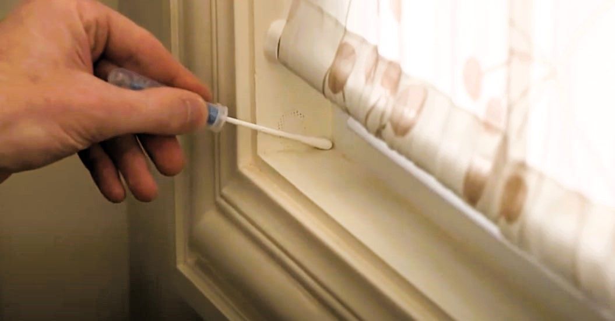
Comparing the plastic test vial with the surface at (x=165, y=222), the object at greater depth is the surface at (x=165, y=222).
In camera coordinates, the surface at (x=410, y=84) has a depth of 0.432 metres.
Weighing the surface at (x=379, y=254) against the surface at (x=39, y=254) for camera distance, the nearer is the surface at (x=379, y=254).
The estimated distance from the surface at (x=410, y=84) to the plastic test vial @ (x=147, y=83) is 0.148 metres.
The segment joining the surface at (x=165, y=222) and the surface at (x=39, y=254) has a length of 0.099 metres.
